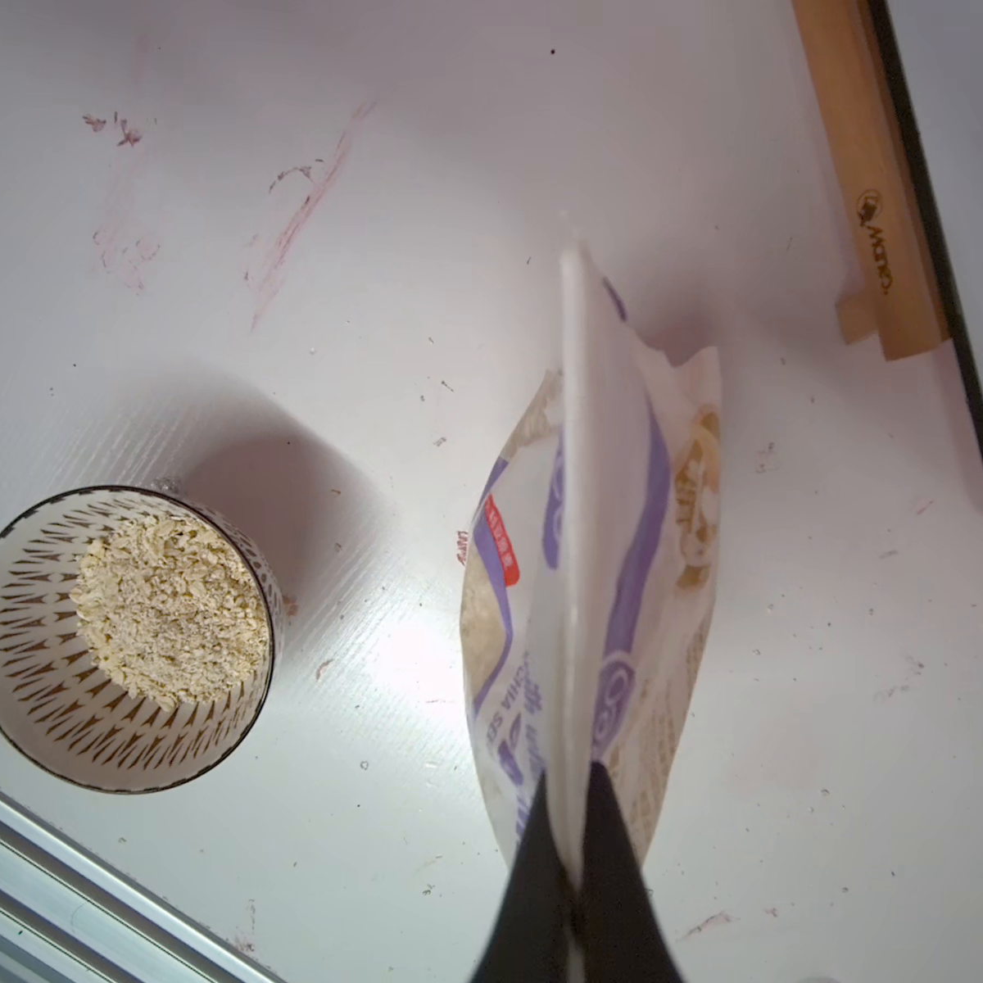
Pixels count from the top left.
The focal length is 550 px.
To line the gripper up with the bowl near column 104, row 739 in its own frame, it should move 7.6 inches left and 4.0 inches down.
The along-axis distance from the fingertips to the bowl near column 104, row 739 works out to 3.8 inches.
